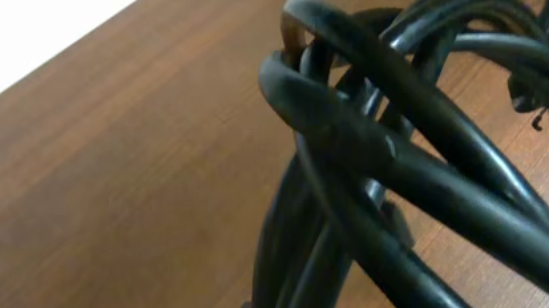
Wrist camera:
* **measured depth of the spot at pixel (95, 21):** 581 mm
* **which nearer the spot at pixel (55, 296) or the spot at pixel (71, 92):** the spot at pixel (55, 296)
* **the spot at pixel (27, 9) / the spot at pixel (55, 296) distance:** 331 mm
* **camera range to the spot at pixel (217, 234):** 406 mm
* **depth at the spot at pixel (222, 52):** 539 mm
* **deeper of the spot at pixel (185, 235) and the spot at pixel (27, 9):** the spot at pixel (27, 9)
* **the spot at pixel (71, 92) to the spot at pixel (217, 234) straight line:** 269 mm
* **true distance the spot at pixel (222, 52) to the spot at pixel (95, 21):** 186 mm
